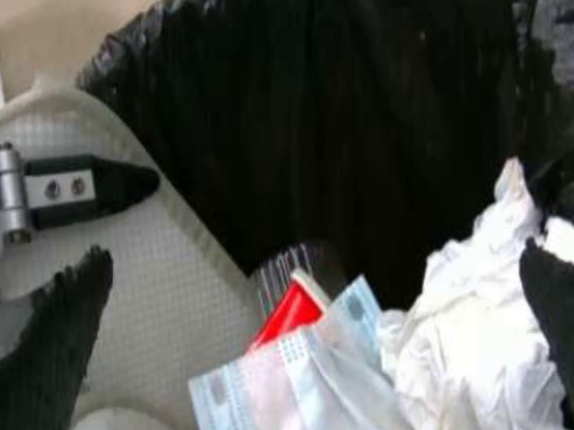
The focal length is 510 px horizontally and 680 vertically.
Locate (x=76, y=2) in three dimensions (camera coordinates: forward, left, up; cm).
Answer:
(180.4, 73.9, 55.5)

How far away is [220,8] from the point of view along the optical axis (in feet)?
0.714

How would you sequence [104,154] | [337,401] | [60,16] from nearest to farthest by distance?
[337,401] → [104,154] → [60,16]

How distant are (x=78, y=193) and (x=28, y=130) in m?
0.026

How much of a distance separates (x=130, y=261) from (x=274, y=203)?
0.073m

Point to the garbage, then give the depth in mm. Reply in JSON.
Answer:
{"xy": [278, 413], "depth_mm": 174}

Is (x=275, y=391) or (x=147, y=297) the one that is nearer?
(x=275, y=391)

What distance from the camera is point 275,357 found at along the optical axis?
0.182 meters

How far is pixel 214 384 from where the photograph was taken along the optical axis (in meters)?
0.183

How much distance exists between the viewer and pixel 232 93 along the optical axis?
0.232 m

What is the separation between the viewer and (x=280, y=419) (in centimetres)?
17.4

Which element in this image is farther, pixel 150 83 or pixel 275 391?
pixel 150 83

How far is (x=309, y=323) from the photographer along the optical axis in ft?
0.622

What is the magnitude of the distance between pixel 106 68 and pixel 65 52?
1.479 m

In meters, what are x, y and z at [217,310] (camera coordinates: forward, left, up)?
(0.249, 0.035, -0.036)

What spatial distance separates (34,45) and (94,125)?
5.398 ft

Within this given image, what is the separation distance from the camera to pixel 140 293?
0.749 ft

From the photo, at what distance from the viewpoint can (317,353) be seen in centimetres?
17.9
